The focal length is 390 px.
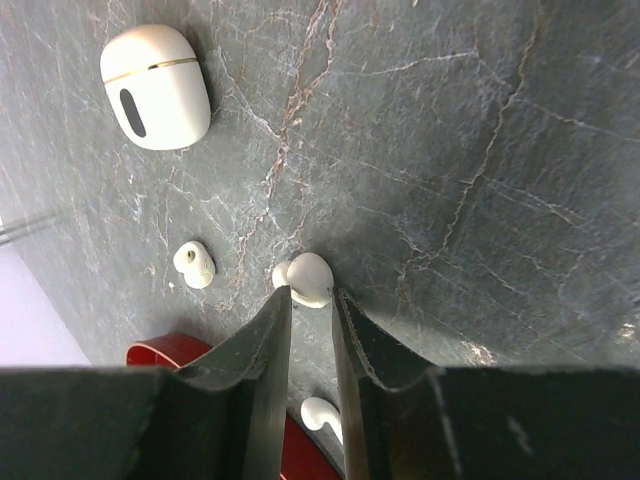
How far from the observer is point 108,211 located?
0.956 feet

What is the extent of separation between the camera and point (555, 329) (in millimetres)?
100

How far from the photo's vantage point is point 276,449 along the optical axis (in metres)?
0.117

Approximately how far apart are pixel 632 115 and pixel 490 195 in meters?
0.032

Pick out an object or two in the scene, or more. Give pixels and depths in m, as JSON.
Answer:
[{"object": "bench", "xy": [469, 150], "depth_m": 0.096}, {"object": "shut case", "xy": [156, 88], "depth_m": 0.136}, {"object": "bud", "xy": [306, 275], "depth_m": 0.147}, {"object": "tray", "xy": [165, 352], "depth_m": 0.257}]

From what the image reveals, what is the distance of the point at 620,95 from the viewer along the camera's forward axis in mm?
73

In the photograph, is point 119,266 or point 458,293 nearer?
point 458,293

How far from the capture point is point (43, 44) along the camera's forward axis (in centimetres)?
24.2

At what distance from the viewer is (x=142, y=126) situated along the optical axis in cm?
15.1

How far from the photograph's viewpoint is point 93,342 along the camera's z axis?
596mm

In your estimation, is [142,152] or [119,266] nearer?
[142,152]

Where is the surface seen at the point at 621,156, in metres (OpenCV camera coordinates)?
(0.060, -0.017, 0.076)

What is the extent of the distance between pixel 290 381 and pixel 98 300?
13.07 inches

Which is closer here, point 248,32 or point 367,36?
point 367,36

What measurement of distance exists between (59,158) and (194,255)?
0.195 m

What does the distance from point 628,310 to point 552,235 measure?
0.075 feet

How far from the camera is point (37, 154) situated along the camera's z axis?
1.171 feet

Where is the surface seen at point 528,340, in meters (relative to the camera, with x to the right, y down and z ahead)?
(0.058, 0.027, 0.107)
